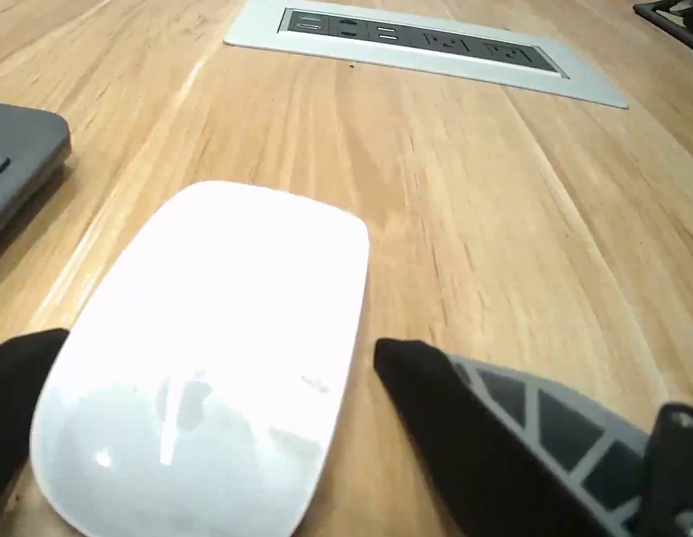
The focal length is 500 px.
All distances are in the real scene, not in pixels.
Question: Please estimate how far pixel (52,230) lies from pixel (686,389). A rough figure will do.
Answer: 19 cm

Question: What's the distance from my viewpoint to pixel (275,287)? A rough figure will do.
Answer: 11 cm

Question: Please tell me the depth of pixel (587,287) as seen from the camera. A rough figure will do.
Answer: 17 cm

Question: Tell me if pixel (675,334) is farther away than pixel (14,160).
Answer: Yes

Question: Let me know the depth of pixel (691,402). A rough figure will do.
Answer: 14 cm

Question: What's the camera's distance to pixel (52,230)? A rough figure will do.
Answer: 14 cm

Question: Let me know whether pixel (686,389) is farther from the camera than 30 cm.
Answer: No

